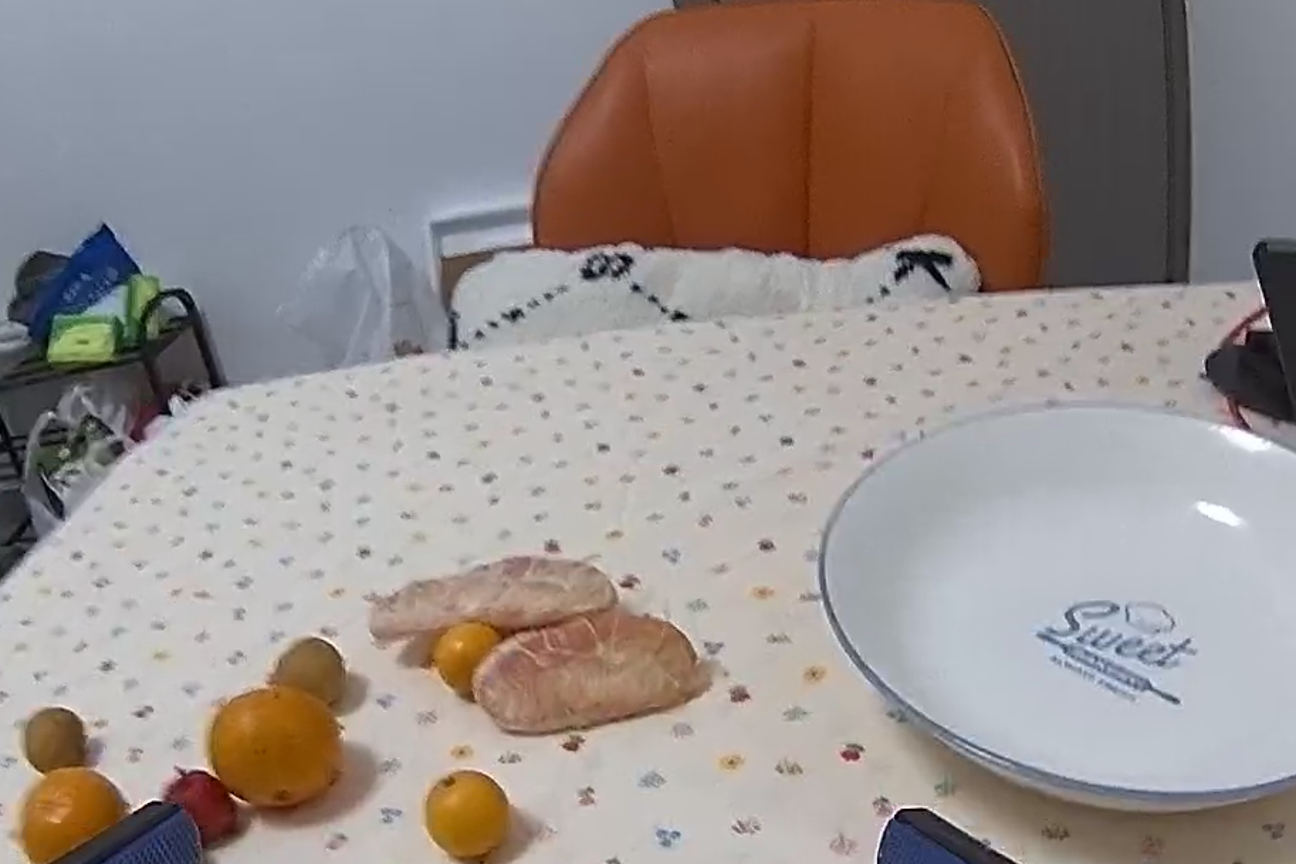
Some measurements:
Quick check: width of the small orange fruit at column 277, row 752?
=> around 0.043 m
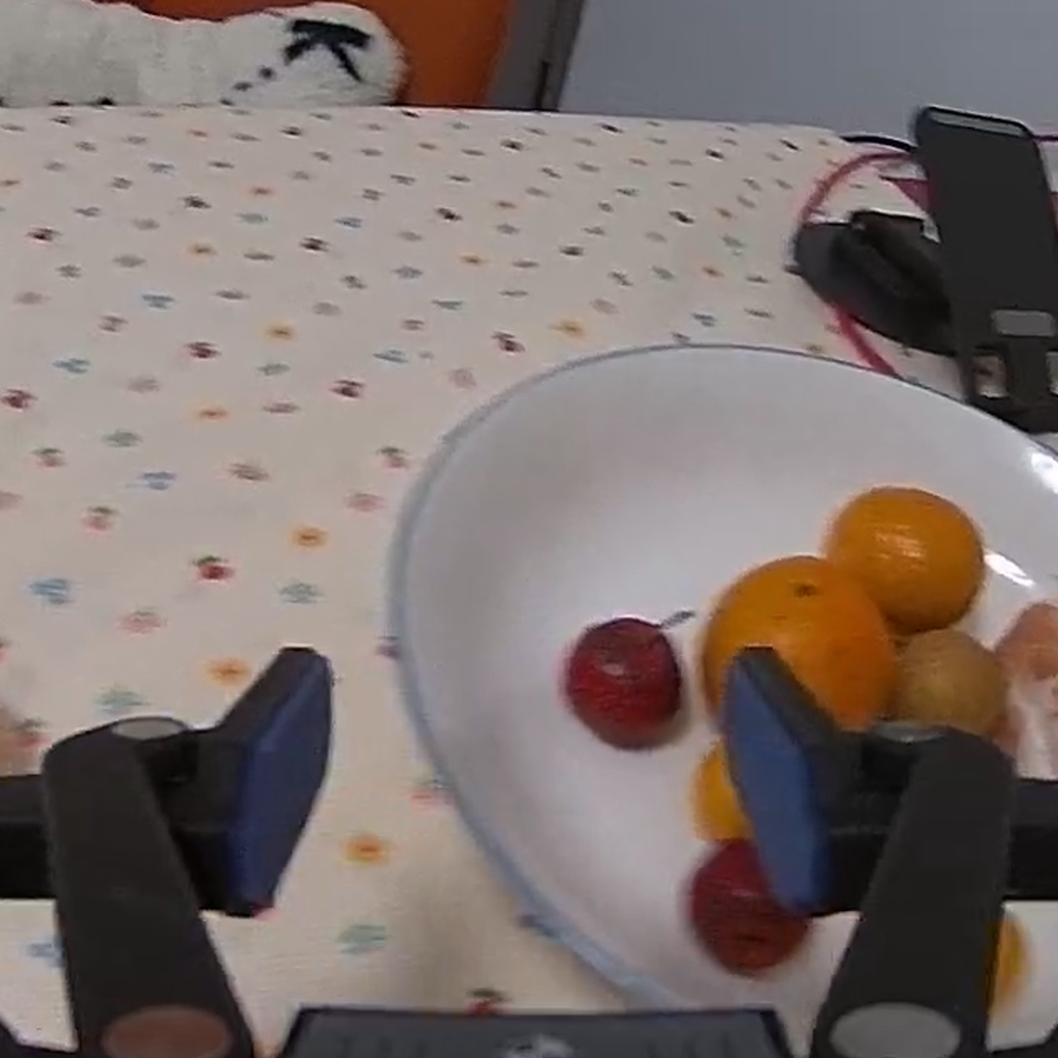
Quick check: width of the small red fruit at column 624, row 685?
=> around 0.024 m
